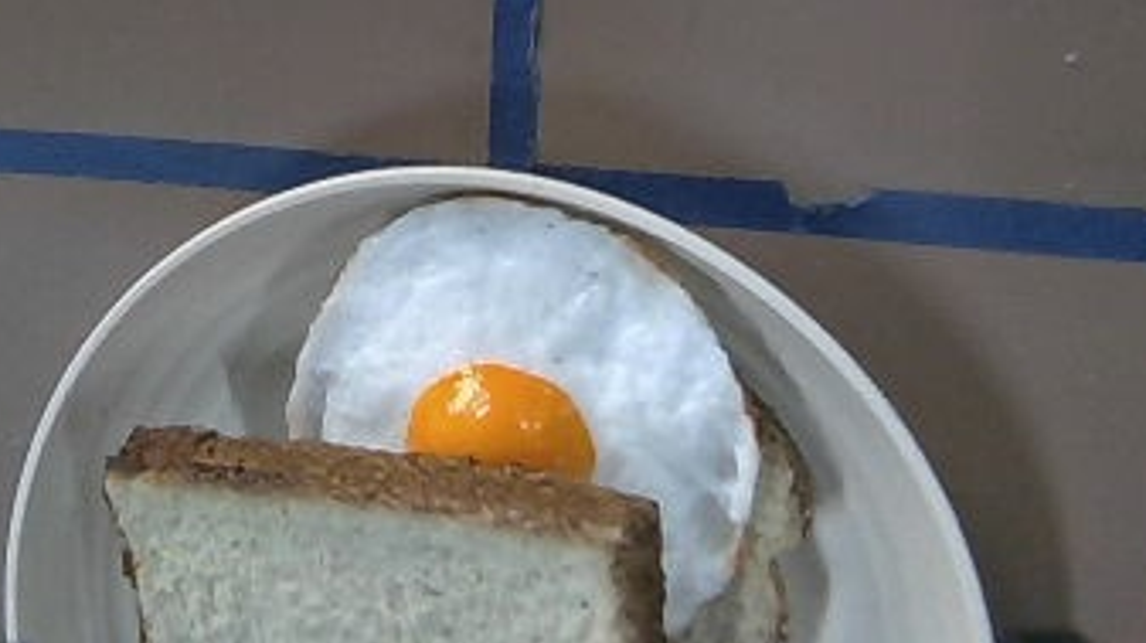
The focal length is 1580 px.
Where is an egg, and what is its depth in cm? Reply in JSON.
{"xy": [504, 331], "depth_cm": 29.8}
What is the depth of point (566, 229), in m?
0.295
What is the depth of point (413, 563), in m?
0.288
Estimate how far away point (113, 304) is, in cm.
35.5
